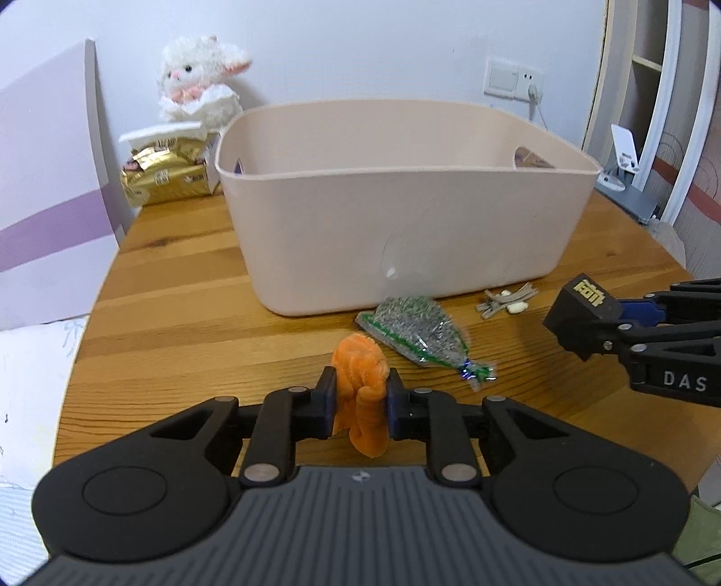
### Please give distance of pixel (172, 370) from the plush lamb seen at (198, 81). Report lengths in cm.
42.8 cm

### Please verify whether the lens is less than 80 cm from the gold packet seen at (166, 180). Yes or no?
yes

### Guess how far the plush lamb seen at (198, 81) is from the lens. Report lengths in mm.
388 mm

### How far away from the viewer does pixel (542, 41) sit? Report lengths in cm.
53.2 cm

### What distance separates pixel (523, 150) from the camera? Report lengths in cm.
31.3 cm

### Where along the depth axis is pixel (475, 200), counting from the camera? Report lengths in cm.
18.6 cm

